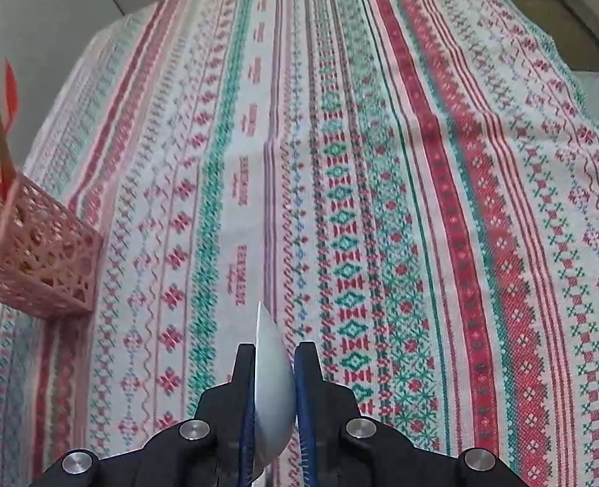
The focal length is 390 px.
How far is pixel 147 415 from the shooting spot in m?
0.219

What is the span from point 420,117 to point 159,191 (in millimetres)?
210

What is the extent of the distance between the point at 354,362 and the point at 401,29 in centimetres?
30.6

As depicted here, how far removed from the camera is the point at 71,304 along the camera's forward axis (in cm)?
24.7

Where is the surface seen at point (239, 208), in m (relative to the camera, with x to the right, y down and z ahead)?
(-0.042, -0.025, 0.270)

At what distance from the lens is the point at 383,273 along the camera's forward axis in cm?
22.2

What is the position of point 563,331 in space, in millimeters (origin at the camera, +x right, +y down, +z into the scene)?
(152, 48, 179)

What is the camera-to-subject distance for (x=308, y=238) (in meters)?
0.246

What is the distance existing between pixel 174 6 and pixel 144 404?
54.0 cm

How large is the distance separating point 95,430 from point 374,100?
325mm

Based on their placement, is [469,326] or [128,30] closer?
[469,326]

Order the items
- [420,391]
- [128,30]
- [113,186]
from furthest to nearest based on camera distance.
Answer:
[128,30] > [113,186] > [420,391]

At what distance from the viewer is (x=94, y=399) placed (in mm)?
232

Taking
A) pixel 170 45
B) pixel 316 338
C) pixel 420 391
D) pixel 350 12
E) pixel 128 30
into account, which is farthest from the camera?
pixel 128 30

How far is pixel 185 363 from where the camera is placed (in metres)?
0.229

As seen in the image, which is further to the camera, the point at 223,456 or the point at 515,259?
the point at 515,259

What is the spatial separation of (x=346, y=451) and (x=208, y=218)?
22.6 centimetres

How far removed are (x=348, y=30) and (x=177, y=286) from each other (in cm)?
29.0

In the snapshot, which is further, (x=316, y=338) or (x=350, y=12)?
(x=350, y=12)

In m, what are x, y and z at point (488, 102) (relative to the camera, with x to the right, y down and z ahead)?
(0.145, -0.108, 0.257)

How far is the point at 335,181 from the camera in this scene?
0.260 meters

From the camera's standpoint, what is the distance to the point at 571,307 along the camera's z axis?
183 mm

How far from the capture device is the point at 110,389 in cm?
23.3
